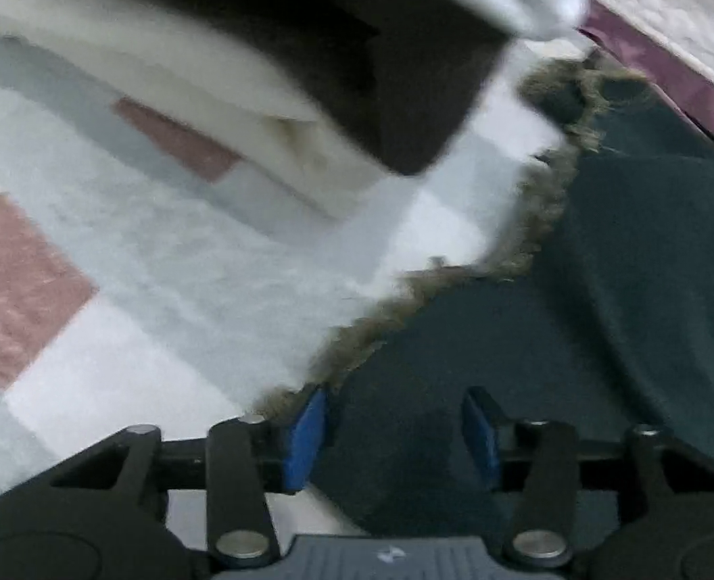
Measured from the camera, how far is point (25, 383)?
0.14 m

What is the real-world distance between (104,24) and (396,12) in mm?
115

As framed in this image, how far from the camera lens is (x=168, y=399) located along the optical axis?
0.16 metres

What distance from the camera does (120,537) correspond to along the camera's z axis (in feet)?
0.20

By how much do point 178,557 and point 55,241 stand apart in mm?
149

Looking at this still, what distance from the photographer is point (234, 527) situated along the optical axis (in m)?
0.07

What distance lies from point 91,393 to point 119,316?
0.03 meters

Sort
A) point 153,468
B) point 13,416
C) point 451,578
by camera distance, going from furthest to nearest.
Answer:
point 13,416 > point 153,468 > point 451,578

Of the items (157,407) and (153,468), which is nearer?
(153,468)

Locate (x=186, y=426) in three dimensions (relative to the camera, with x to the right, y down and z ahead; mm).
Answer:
(-55, 44, 155)

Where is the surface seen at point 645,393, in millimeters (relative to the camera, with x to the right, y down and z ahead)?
(112, 41, 174)

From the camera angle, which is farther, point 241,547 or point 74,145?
point 74,145

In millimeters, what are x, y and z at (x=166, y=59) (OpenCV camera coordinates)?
(-68, -80, 157)

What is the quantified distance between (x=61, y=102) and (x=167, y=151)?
0.06 m

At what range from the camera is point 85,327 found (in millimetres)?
157

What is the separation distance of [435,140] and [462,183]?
0.324 feet

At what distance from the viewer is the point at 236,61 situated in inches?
6.01

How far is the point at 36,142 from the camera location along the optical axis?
17.8 centimetres

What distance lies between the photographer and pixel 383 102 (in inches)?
5.44

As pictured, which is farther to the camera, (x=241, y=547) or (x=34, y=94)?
(x=34, y=94)

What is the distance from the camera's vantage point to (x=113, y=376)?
0.504 ft

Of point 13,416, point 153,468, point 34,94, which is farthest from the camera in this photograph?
point 34,94
